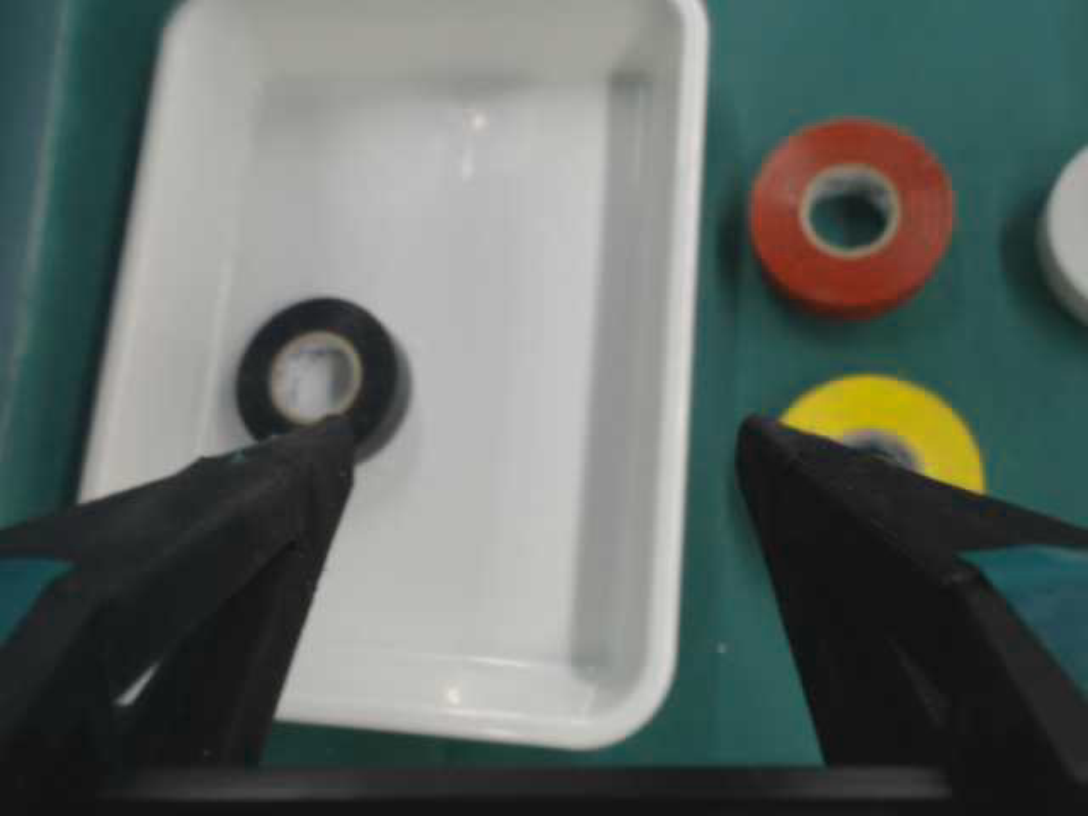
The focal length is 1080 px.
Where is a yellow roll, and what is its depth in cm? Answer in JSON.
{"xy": [852, 408], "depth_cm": 38.6}
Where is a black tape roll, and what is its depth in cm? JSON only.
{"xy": [315, 327], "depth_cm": 42.4}
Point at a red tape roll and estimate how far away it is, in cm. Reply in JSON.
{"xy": [862, 157], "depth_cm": 40.8}
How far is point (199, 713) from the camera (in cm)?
12.8
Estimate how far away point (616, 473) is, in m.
0.41
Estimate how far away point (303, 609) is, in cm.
14.8
